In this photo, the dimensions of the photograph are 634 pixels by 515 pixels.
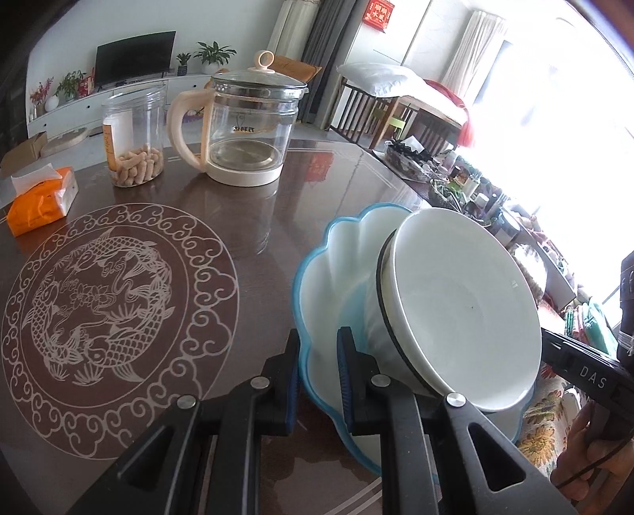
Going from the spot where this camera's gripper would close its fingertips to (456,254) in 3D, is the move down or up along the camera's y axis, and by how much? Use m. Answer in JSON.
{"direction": "up", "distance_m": 0.046}

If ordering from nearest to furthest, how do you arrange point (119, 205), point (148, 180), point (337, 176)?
point (119, 205)
point (148, 180)
point (337, 176)

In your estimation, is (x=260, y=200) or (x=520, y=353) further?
(x=260, y=200)

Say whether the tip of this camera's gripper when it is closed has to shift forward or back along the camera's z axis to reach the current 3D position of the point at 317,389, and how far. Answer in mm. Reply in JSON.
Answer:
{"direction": "back", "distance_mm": 40}

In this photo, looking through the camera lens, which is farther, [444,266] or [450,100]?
[450,100]

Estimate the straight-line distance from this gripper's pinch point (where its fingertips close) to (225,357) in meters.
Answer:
0.112

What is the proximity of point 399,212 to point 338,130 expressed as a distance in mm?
2256

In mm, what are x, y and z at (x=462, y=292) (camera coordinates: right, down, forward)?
(90, 13, 136)

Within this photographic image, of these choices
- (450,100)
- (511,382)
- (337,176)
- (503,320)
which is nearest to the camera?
(511,382)

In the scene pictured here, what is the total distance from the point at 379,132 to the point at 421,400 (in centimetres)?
198.9

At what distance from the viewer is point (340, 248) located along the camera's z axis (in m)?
0.135

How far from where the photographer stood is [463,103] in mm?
1582

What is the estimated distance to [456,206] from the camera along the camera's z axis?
609 mm

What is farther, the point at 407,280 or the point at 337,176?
the point at 337,176

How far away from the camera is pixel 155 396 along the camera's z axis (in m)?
0.149

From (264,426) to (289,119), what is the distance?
14.82 inches

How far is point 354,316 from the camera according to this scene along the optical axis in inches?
5.04

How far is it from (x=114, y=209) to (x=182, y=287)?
191 mm

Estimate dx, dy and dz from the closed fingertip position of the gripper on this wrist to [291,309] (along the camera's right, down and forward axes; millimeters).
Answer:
(-30, 3, 117)

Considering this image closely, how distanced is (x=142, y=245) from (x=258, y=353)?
19.1 centimetres

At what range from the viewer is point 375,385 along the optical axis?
7.5 cm

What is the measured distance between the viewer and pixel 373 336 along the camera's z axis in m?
0.106

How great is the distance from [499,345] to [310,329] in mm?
114

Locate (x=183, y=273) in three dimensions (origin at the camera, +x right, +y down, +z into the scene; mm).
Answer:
(-146, 1, 232)

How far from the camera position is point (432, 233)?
0.130m

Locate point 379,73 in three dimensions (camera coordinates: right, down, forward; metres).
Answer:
(0.404, -1.366, 1.231)

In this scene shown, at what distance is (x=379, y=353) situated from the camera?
10.2 centimetres
